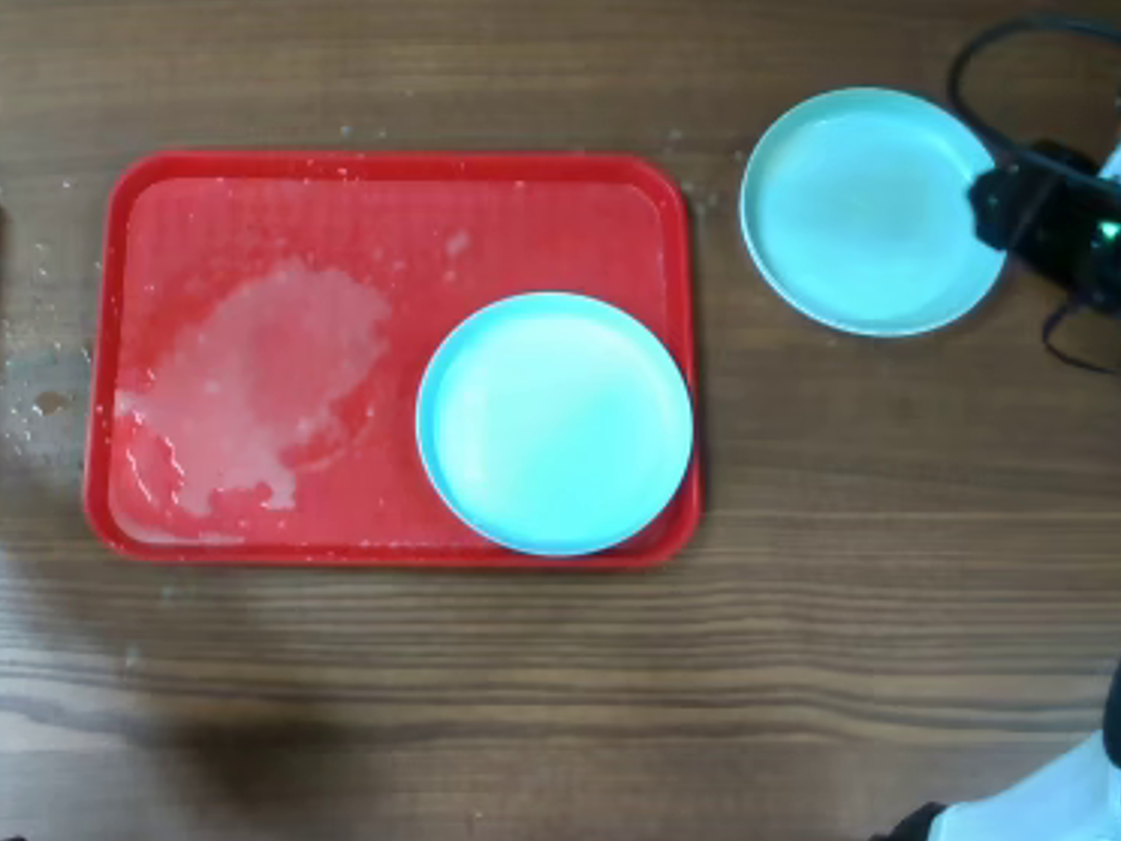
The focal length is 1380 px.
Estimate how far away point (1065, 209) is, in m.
0.780
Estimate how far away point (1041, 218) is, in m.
0.779
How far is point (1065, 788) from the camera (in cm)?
57.7
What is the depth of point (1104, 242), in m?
0.749
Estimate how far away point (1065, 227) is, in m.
0.781
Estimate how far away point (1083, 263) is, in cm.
76.7
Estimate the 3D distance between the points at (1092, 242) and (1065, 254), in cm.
2.4
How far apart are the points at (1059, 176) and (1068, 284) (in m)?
0.065
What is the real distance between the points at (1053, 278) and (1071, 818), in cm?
35.3
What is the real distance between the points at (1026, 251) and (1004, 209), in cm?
3.0
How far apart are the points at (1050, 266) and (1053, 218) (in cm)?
2.8
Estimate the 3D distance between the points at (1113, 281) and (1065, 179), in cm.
6.8
